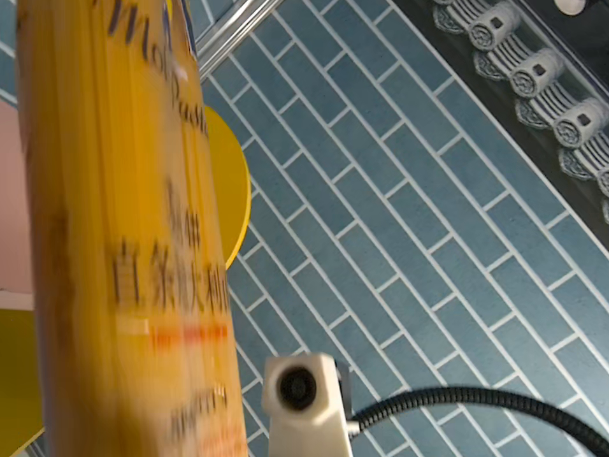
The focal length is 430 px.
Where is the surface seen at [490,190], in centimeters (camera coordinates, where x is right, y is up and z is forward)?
(23.7, 3.8, 66.1)

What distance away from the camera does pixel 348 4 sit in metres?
0.701

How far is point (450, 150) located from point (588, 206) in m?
0.176

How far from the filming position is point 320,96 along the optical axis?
0.687 meters

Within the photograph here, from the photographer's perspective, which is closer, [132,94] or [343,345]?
[132,94]

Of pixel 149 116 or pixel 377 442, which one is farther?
pixel 377 442

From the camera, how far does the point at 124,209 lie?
8.7 cm

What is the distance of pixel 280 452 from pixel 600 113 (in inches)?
25.13

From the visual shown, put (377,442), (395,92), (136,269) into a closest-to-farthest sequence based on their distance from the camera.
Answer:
(136,269) < (377,442) < (395,92)

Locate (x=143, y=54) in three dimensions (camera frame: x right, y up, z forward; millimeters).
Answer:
(-39, 38, 104)

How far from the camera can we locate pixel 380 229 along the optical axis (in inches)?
26.07

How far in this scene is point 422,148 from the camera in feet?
2.204

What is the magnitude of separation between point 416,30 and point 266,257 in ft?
1.163

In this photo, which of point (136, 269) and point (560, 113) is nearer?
point (136, 269)

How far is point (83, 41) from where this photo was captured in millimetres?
93

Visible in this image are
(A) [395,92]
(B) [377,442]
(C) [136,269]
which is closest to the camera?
(C) [136,269]

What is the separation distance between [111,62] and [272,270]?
575 millimetres

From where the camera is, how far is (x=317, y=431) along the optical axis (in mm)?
187

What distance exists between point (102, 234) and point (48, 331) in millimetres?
21

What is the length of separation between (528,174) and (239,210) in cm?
43.6

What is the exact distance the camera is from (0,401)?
383mm

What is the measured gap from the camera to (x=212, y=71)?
699 mm

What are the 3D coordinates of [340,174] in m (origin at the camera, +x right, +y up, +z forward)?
(0.044, 0.066, 0.673)
